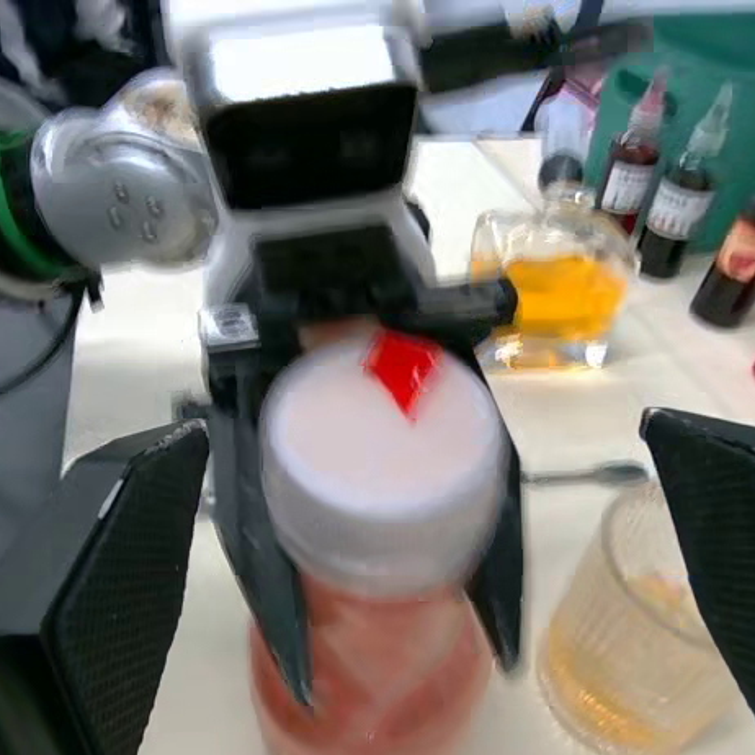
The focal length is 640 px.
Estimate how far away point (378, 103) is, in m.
0.109
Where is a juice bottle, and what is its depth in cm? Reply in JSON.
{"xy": [383, 433], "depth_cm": 10.0}
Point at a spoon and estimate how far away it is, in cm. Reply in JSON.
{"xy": [618, 473], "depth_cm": 35.8}
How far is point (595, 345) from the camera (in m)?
0.407
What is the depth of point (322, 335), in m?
0.142
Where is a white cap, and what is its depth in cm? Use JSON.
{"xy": [386, 499], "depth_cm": 9.2}
